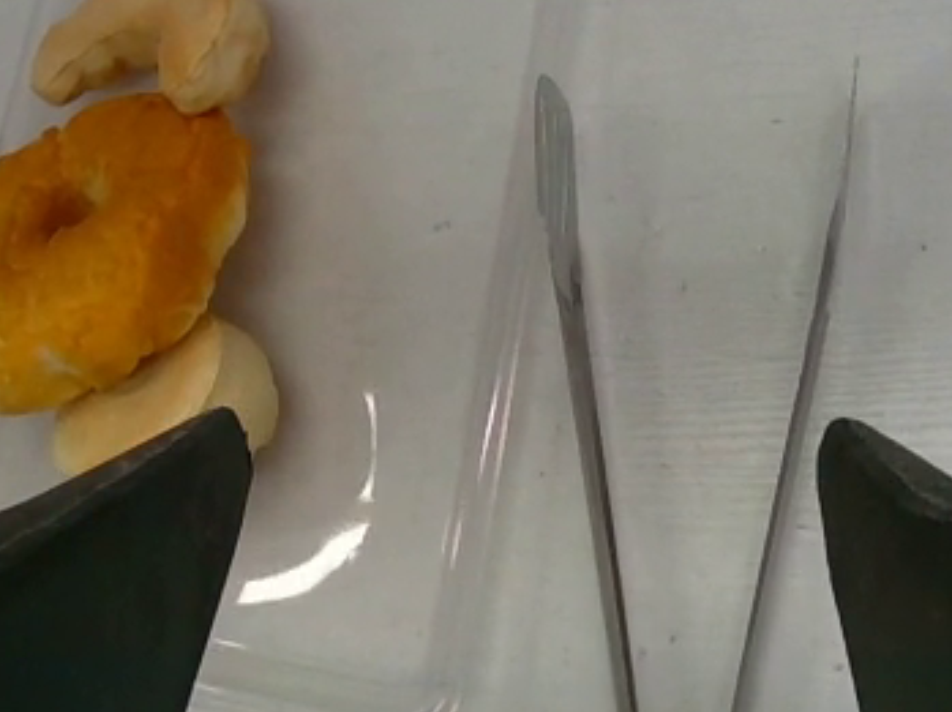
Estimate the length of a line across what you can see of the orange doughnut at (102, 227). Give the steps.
True span ~ 12.5 cm
Edge pixels: (21, 411), (159, 96)
Apparent span = sqrt((159 - 21)**2 + (411 - 96)**2) = 344 px
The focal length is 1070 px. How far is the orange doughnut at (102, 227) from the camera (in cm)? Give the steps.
Depth = focal length * true span / apparent span = 1070 * 12.5 / 344 = 38.9 cm
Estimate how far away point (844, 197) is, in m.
0.37
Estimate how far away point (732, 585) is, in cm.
34.9
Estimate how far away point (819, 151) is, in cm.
37.4
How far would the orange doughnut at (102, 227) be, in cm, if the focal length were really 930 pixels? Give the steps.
Depth = focal length * true span / apparent span = 930 * 12.5 / 344 = 33.8 cm
